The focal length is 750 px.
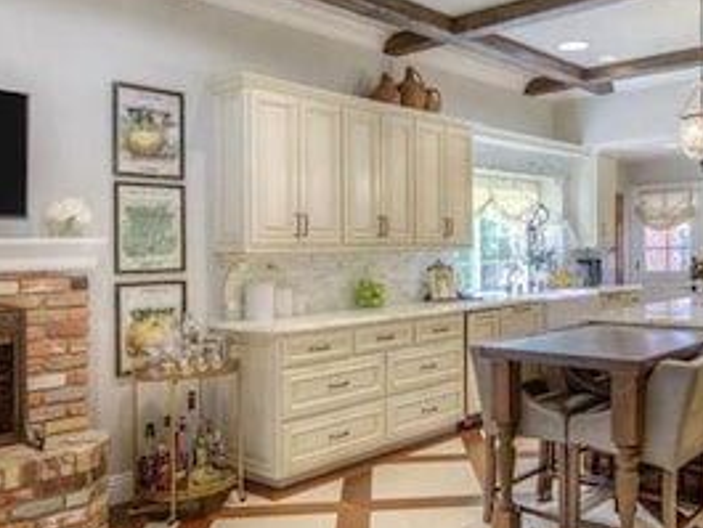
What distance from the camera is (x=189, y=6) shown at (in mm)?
4374

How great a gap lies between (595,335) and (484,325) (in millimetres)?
1847

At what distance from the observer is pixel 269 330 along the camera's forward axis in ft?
13.7

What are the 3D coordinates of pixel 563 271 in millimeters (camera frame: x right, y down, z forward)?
(2089, 69, 7065)

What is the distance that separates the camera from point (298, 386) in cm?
422

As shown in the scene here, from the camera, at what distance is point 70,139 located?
3.89 metres

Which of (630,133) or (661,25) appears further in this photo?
(630,133)

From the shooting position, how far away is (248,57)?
467cm

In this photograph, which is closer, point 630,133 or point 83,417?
point 83,417

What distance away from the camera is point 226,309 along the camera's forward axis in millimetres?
4569

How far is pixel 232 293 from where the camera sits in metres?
4.58

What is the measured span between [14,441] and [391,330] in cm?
214

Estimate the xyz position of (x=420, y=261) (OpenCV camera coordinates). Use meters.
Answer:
(0.58, -0.03, 5.93)

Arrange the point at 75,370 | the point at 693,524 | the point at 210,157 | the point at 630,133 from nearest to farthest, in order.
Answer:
the point at 693,524 → the point at 75,370 → the point at 210,157 → the point at 630,133

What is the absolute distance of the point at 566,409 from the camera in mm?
3173

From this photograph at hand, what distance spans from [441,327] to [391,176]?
1.10 m

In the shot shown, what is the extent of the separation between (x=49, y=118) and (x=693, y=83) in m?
5.41

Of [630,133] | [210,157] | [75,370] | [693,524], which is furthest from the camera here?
[630,133]

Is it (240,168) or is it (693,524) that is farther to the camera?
(240,168)

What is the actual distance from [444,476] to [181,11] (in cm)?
304

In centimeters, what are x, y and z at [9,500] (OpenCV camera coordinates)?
(-137, 95, 328)

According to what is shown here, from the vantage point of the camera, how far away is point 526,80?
22.3 feet

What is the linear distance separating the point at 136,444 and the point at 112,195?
1.29m
